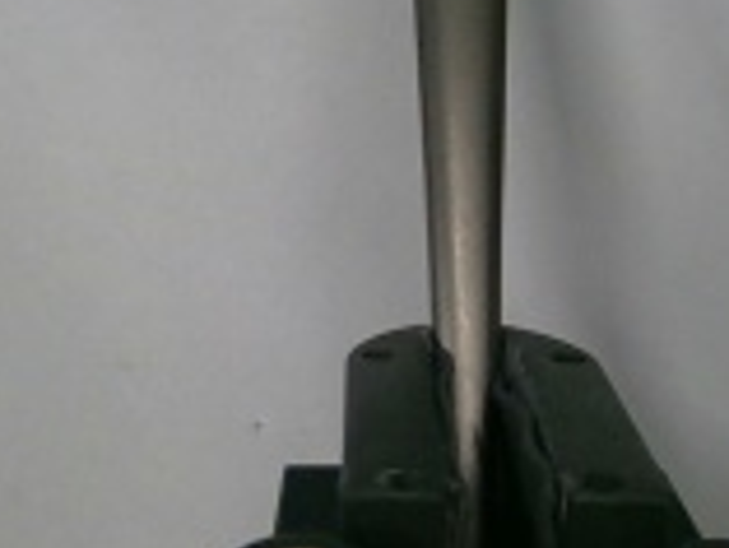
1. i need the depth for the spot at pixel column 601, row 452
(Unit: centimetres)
7.5 cm
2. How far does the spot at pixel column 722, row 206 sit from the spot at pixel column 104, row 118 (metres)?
0.095 m
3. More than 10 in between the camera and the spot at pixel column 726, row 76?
no
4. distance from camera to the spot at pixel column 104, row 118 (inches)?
6.3 in
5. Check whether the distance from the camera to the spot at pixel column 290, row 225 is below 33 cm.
yes
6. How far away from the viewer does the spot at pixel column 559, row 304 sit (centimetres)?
14.5 cm
